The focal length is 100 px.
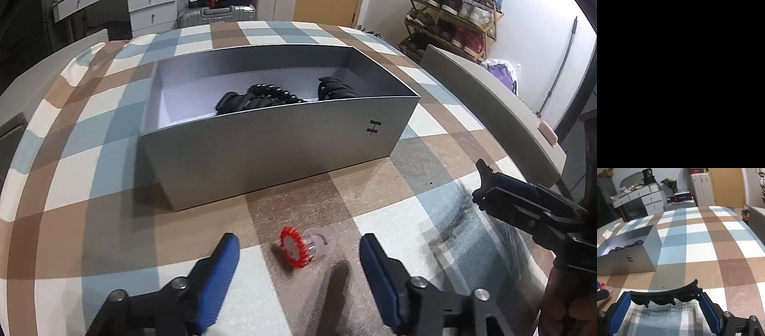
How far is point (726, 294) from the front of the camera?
0.438 ft

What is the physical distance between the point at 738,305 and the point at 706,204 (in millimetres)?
1654

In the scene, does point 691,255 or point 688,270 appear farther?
point 691,255

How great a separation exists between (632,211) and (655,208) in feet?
1.964

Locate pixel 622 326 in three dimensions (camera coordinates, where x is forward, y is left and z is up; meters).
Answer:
(0.107, 0.088, -0.116)

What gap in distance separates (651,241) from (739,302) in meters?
0.190

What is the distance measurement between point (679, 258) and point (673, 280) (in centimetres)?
5.7

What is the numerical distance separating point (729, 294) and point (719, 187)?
2255 millimetres

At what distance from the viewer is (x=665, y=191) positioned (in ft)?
5.733

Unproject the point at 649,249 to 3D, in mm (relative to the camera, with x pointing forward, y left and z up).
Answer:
(182, 58, 6)

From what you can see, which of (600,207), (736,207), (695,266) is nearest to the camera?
(695,266)

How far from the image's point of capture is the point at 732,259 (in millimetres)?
188

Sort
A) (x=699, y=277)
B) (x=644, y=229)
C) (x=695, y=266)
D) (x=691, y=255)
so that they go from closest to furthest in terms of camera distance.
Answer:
(x=699, y=277)
(x=695, y=266)
(x=691, y=255)
(x=644, y=229)

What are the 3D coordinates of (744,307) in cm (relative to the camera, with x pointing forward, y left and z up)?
(10.9, -9.5, -7.3)

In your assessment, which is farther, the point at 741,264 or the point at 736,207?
the point at 736,207

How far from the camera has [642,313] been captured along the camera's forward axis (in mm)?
127

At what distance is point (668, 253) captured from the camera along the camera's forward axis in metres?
0.237

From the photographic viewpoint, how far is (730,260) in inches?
7.34

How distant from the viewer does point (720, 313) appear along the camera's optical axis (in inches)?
2.78

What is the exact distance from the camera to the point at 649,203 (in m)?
1.566

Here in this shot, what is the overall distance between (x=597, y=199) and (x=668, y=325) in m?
2.347

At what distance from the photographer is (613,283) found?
188 millimetres

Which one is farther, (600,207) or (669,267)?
(600,207)
